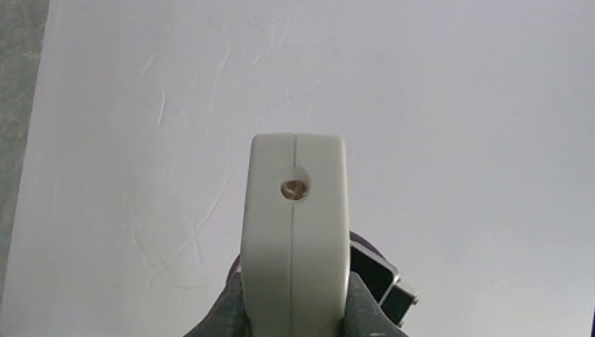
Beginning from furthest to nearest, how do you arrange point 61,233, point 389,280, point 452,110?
point 452,110 > point 61,233 > point 389,280

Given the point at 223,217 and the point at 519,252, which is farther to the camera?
the point at 519,252

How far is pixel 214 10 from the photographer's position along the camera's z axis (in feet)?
2.749

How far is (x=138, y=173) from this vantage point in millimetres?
806

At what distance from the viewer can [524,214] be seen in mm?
922

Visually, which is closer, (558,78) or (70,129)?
(70,129)

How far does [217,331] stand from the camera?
9.8cm

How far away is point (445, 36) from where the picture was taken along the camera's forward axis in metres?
0.905

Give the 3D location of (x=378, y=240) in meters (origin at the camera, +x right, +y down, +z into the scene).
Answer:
(0.128, 0.114, 0.869)

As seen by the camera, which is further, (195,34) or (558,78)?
(558,78)

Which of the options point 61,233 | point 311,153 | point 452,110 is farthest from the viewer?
point 452,110

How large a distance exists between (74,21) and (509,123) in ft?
2.247

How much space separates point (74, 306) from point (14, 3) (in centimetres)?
40.8

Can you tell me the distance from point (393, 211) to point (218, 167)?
28.0 centimetres

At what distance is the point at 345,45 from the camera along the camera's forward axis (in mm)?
874

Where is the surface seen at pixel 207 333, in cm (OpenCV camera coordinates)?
(-1.6, 2.9, 9.5)

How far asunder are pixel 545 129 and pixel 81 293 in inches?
30.56

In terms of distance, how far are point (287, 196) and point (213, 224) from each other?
2.395 feet

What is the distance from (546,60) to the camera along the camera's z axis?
938 millimetres

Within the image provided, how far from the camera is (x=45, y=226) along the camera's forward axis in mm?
777

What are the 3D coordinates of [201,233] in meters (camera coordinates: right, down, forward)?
(-0.141, 0.096, 0.821)

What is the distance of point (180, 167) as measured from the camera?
0.819m

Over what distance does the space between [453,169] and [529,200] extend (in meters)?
0.148
